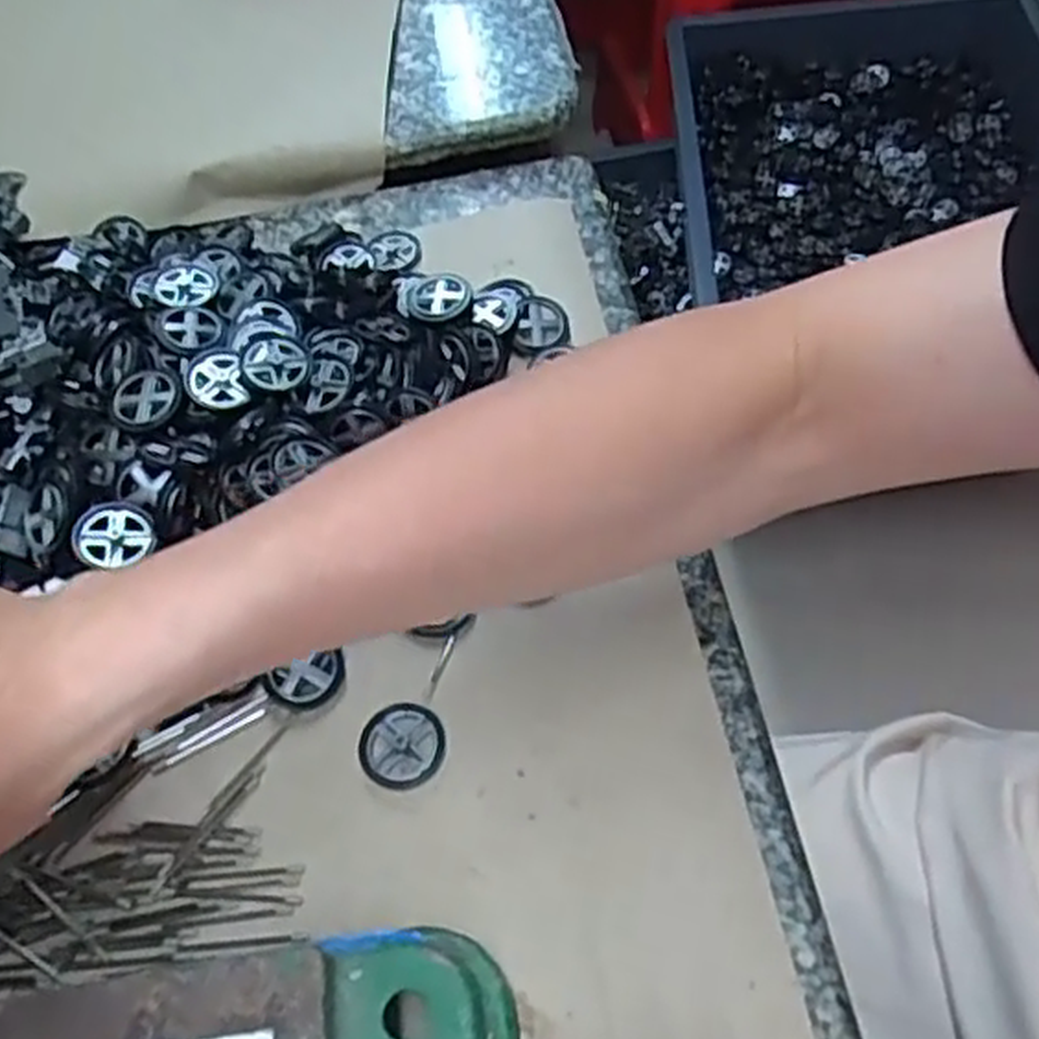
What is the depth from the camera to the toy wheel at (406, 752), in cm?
33.6
